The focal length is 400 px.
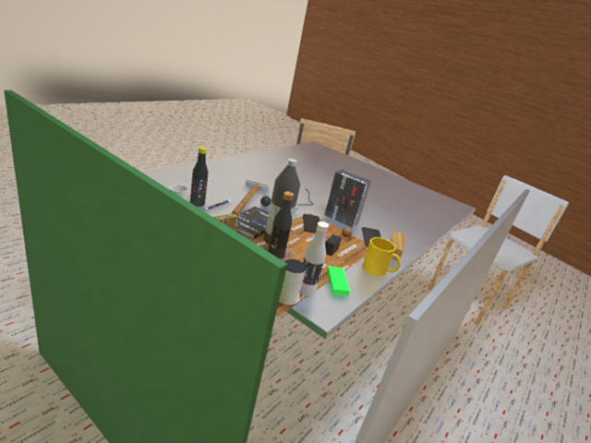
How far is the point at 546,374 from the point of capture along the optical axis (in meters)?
2.283

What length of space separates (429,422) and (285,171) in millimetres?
1381

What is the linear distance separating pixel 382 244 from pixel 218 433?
2.612 ft

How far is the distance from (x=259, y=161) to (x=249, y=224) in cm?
76.1

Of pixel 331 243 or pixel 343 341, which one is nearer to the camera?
pixel 331 243

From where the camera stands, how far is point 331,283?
49.39 inches

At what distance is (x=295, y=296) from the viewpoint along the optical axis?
1123mm

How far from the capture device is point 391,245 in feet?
4.540

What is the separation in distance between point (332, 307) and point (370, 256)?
10.67 inches

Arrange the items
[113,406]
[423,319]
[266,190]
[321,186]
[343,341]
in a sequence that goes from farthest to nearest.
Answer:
1. [343,341]
2. [321,186]
3. [266,190]
4. [113,406]
5. [423,319]

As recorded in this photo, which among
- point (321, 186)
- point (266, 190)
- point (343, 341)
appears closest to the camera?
point (266, 190)

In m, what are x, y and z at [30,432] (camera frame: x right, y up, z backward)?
(-0.966, -0.771, -1.447)

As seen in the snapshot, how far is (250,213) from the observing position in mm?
1553

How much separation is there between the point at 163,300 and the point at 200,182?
0.654 metres

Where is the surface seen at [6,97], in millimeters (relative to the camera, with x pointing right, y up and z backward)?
(-895, 385, -1229)

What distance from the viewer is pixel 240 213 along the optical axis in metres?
1.536

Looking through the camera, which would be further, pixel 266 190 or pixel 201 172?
pixel 266 190

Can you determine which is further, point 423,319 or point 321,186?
point 321,186

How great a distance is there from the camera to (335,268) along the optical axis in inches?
51.98

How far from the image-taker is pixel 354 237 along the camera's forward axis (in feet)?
5.193

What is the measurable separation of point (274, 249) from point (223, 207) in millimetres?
384

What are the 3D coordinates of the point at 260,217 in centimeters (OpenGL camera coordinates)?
(-13.5, 1.6, -154.2)

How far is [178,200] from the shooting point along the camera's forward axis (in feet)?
2.681
